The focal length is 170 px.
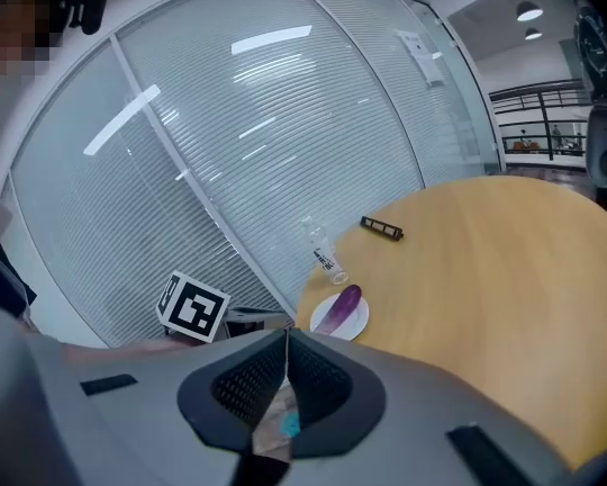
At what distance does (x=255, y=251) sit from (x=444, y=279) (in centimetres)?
67.8

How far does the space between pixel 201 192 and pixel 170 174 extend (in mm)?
172

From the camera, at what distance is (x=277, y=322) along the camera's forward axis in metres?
0.25

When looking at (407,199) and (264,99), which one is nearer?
(264,99)

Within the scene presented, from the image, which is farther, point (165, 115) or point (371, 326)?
point (165, 115)

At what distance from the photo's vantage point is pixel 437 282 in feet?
1.09

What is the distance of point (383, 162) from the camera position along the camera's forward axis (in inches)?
32.77

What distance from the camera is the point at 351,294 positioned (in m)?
0.39

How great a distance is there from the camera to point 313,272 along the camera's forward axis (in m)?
0.66

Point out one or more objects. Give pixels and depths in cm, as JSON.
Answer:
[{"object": "eggplant", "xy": [344, 300], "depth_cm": 38.7}]

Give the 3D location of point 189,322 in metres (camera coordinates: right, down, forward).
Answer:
(-0.129, 0.091, 0.157)

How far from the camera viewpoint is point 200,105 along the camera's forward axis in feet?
1.72

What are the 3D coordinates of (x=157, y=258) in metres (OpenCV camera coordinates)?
(-0.650, 0.066, 0.604)

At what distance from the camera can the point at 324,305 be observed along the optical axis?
0.46 m

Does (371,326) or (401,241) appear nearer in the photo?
(371,326)

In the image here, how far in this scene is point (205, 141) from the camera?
572 millimetres

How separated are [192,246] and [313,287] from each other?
1.769ft

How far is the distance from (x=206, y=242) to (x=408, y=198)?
0.96 m
